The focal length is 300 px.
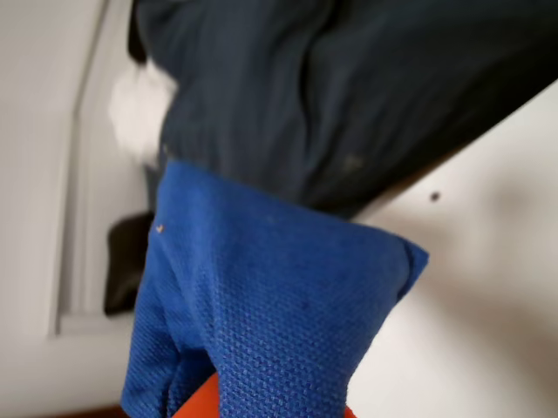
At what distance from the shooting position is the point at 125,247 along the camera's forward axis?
32.26 inches

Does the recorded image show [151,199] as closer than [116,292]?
No

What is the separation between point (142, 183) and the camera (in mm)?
1070

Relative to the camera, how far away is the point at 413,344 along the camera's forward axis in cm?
25.9

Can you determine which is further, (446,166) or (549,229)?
(446,166)

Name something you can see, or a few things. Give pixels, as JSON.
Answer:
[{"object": "bag", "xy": [270, 305]}]

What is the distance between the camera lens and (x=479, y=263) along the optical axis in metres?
0.24

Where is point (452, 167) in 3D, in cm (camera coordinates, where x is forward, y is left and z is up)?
(27.2, -15.6, 4.2)

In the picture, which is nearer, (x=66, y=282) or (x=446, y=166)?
(x=446, y=166)

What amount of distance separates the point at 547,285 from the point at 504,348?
2.09 inches

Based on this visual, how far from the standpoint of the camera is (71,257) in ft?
2.71

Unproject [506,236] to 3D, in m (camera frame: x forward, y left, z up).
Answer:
(0.226, -0.171, -0.017)

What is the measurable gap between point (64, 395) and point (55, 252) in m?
0.36

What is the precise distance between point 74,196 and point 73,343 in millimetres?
435

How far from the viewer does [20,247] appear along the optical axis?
776mm

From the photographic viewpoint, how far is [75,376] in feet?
2.27

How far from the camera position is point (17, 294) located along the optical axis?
71.9cm

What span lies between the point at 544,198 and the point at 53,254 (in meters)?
0.99
